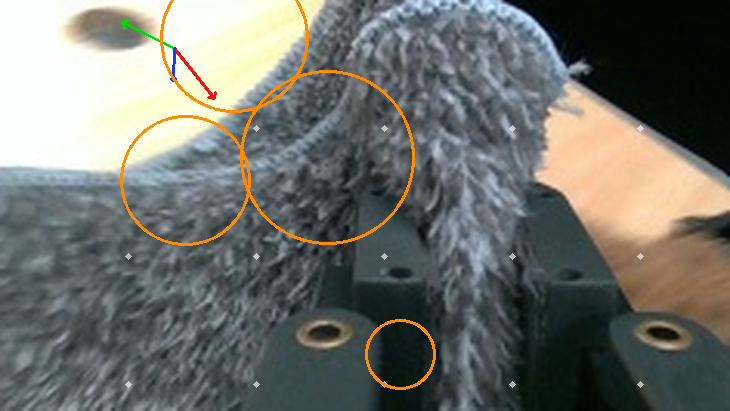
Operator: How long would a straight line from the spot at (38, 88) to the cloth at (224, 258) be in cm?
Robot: 31 cm
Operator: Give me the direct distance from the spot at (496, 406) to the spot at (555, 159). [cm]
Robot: 37 cm
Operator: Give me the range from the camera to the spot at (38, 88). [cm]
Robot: 39 cm
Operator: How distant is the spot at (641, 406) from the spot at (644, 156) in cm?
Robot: 44 cm
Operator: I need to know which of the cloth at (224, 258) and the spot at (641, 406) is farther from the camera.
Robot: the cloth at (224, 258)
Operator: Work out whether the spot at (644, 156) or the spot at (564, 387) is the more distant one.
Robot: the spot at (644, 156)
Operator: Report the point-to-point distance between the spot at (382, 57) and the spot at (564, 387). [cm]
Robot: 6 cm
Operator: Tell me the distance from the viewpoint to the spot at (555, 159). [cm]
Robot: 44 cm
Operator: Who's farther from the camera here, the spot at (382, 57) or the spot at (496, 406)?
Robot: the spot at (382, 57)
